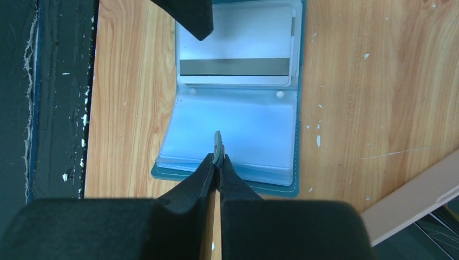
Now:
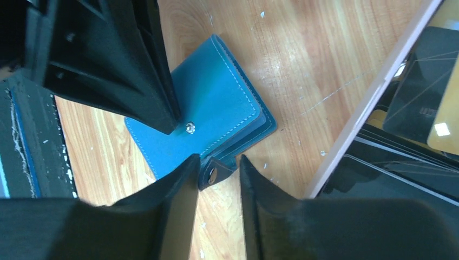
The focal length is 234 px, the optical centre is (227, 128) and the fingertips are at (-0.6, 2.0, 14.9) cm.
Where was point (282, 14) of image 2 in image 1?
[385, 65]
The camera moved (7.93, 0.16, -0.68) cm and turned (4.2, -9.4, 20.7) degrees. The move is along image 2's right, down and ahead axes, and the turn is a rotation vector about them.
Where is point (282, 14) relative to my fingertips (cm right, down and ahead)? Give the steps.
Same point in image 1: (385, 65)
Lens distortion: small
Without the rotation = (385, 65) rotated by (-4.2, 9.4, -20.7) degrees = (407, 12)
Parallax in x = 407 - 282 = 125 px
Pixels from centre = 407 - 227 = 180 px
Depth = (focal length * move right - pixels from centre * move ahead) / parallax = (234 * 7.93 - 180 * (-0.68)) / 125 = (1855.62 - (-122.4)) / 125 = 1978.02 / 125 = 15.8 cm
Right of the camera = (x - centre x) * depth / focal length = (282 - 227) * 15.8 / 234 = 3.7 cm
Down from the camera = (y - centre y) * depth / focal length = (14 - 128) * 15.8 / 234 = -7.7 cm
From the fingertips = (right, down, depth) - fingertips = (3.7, -7.7, 15.8) - (-0.6, 2.0, 14.9) = (4.3, -9.7, 0.9) cm
Between the fingers? no
